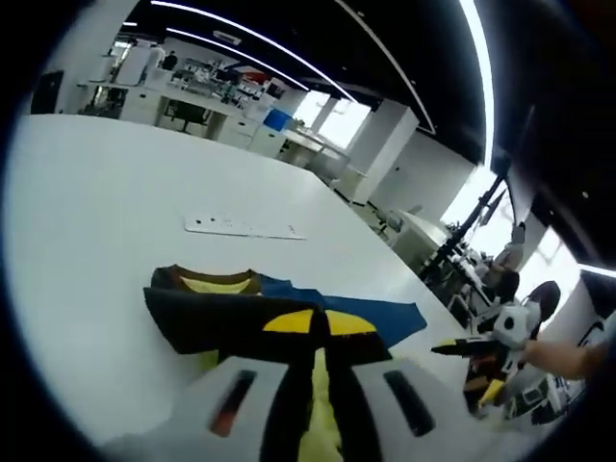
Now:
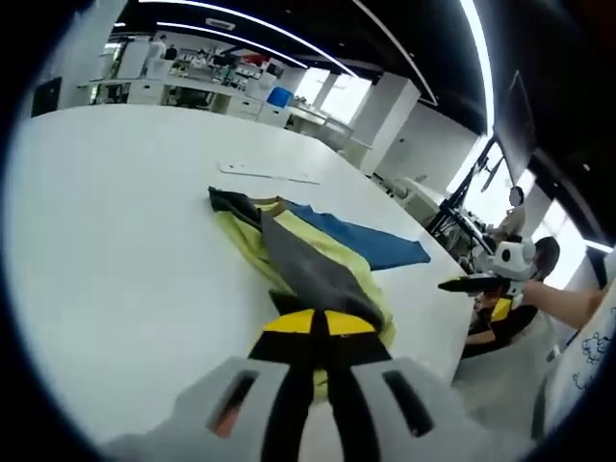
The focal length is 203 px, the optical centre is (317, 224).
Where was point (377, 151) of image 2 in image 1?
[372, 180]
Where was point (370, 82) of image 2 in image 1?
[369, 108]
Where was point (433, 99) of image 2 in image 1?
[432, 128]
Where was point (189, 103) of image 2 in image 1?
[184, 118]
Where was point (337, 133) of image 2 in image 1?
[333, 160]
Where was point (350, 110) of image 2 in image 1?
[348, 136]
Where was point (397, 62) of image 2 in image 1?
[399, 89]
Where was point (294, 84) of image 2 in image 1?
[293, 106]
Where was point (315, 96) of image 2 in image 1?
[313, 120]
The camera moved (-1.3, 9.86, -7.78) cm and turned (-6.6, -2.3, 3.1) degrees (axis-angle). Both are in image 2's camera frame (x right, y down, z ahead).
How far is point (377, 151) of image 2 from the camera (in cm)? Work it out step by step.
In image 1: (372, 180)
Lens distortion: small
Corrected for the turn = (372, 180) rotated by (6.6, 2.3, -3.1) degrees = (380, 151)
Parallax in x = 380 - 377 = 3 px, too small to triangulate
Depth by eye ≈ 429.8 cm
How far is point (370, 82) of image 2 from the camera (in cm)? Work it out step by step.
In image 1: (369, 108)
Lens distortion: too large to triangulate
Depth by eye ≈ 461.7 cm
